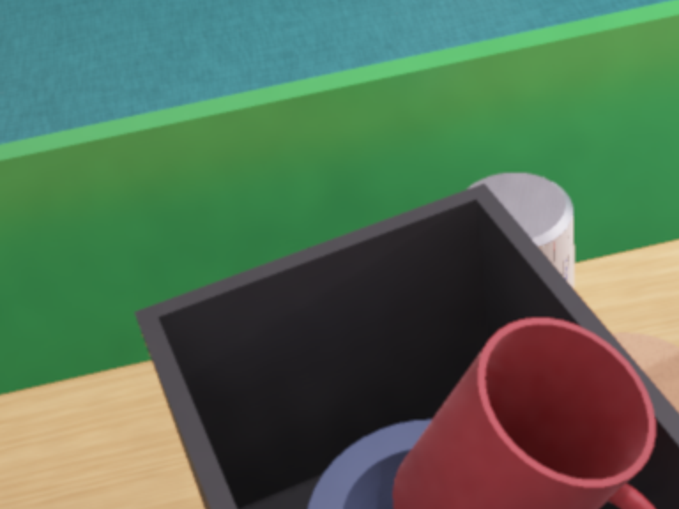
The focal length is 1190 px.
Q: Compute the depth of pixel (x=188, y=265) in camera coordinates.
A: Around 0.928 m.
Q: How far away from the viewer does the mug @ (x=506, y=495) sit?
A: Around 0.479 m.
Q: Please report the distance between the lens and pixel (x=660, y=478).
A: Around 0.532 m.
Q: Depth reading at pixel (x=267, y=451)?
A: Around 0.697 m.
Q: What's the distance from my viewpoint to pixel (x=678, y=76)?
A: Around 0.892 m.
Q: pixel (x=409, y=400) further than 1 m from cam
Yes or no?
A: No.
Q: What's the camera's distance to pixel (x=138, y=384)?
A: Around 0.811 m.
